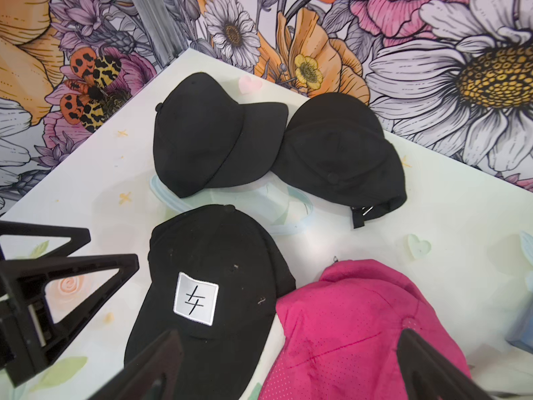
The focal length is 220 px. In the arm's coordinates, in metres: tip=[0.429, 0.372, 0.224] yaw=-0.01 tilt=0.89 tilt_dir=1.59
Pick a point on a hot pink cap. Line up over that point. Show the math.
Hot pink cap: at (348, 329)
Going straight down, the gripper lands at: (294, 324)
Offset right in the image ≈ 0.057 m
Offset up in the image ≈ -0.003 m
Image right, in the arm's axes = (cos(yaw), sin(yaw)) = (cos(-0.01), sin(-0.01)) = (1.000, -0.010)
Image up, in the arm's axes = (-sin(yaw), cos(yaw)) = (0.010, 1.000)
Move = offset right · image right + offset up · image up = 0.057 · (1.000, -0.010) + (-0.003) · (0.010, 1.000) = (0.057, -0.004) m
Target = tip + move = (0.429, 0.372) + (0.057, -0.004) = (0.486, 0.368) m
Distance to move = √(0.057² + (-0.004)²) = 0.057 m
Lined up to begin with (within 0.02 m)? 0.057 ≥ 0.02, so no
